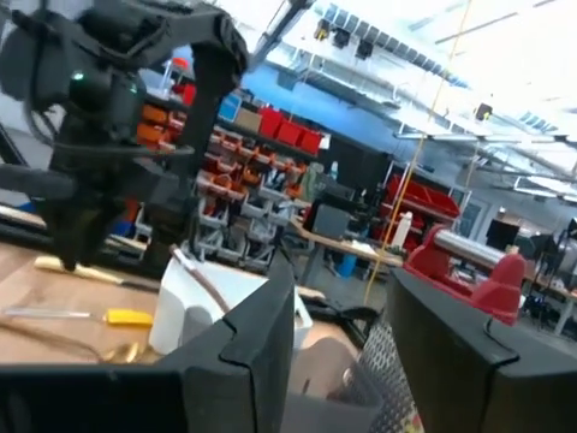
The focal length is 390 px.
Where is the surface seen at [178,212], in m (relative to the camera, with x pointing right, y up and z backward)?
(-0.179, 0.007, -0.642)

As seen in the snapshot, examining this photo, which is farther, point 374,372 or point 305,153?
point 305,153

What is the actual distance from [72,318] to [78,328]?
26 mm

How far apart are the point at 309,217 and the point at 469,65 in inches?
110.68

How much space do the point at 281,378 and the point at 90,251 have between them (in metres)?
0.407

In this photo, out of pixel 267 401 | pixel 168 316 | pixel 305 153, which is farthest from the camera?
pixel 305 153

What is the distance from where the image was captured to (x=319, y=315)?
0.758 m

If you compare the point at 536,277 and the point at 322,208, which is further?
the point at 536,277

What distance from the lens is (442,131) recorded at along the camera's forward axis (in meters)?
4.723

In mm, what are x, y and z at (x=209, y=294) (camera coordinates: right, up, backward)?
(-95, -94, -476)

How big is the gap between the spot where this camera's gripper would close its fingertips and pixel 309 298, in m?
0.706

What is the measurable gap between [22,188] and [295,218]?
7.190 feet

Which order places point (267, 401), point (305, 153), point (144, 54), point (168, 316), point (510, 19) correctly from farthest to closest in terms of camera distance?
1. point (510, 19)
2. point (305, 153)
3. point (168, 316)
4. point (144, 54)
5. point (267, 401)

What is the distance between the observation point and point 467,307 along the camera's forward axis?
3.11 inches

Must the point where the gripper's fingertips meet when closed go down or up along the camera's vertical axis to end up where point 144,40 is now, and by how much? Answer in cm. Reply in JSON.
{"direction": "up", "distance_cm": 18.9}

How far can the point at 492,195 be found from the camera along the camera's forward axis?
4724 mm

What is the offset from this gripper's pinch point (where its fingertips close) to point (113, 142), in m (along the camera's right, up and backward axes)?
(-0.185, 0.092, -0.279)

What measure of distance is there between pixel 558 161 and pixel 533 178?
0.343 meters

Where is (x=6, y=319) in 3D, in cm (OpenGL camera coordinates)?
(-30.5, -11.1, -42.9)

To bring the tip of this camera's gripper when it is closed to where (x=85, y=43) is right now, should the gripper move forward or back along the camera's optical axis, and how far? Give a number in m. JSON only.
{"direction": "forward", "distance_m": 0.234}

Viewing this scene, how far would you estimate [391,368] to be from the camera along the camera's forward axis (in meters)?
0.396

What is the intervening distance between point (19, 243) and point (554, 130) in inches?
211.41

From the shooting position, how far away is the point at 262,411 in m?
0.067

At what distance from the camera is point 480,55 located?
12.505 feet

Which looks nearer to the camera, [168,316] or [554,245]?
[168,316]

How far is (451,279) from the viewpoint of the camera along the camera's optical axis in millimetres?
419

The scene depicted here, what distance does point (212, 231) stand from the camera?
234.1 cm
